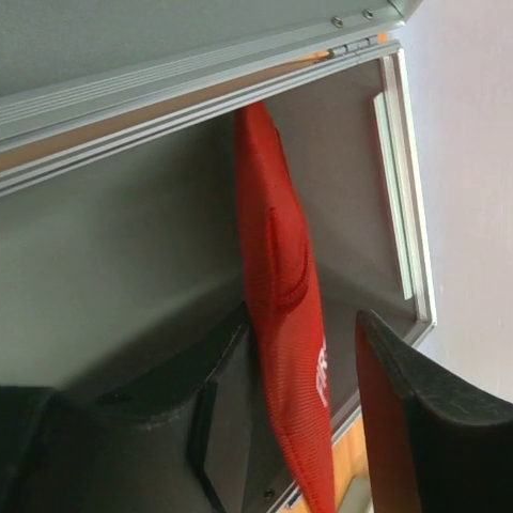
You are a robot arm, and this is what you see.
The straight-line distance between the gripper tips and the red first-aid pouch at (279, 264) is 0.028 m.
